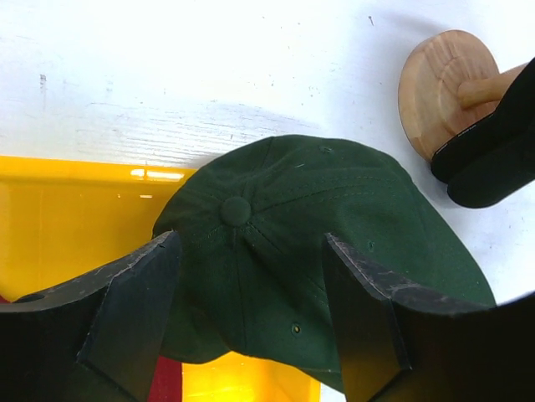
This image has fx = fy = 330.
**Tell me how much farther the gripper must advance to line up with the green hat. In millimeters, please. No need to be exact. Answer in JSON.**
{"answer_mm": 16}

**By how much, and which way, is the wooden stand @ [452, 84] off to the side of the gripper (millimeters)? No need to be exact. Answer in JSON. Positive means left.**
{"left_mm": -216}

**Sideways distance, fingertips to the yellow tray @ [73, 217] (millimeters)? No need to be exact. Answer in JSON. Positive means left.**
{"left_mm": 139}

